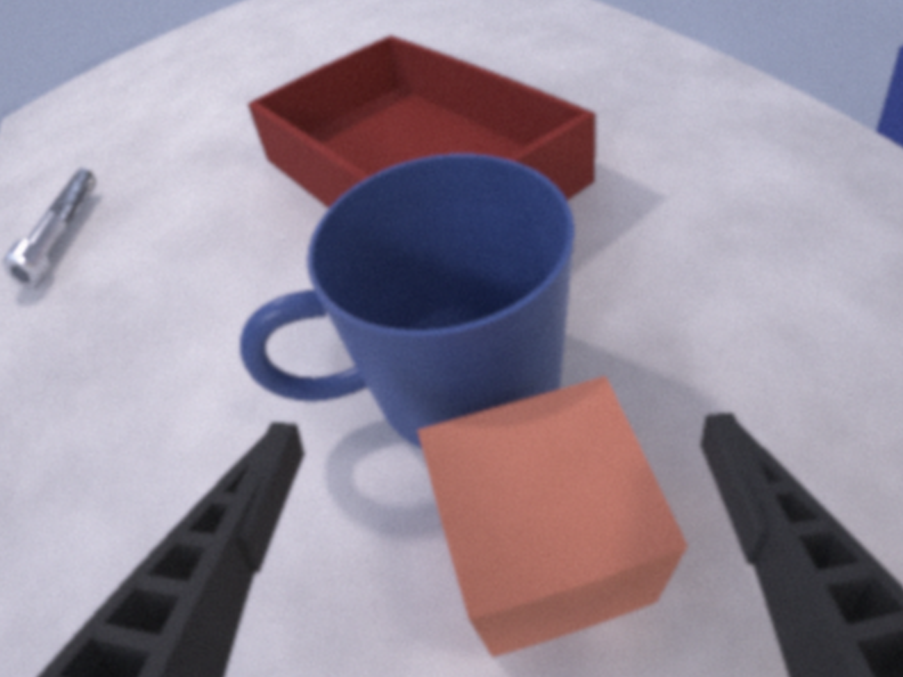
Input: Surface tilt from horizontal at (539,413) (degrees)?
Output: 0
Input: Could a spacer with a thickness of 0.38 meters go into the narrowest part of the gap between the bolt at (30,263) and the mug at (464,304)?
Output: no
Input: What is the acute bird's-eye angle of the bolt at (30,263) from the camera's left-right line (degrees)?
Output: 86
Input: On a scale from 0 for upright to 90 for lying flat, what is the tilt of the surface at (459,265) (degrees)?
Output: 4
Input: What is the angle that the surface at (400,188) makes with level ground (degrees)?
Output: 87
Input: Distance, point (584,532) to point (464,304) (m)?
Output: 0.15
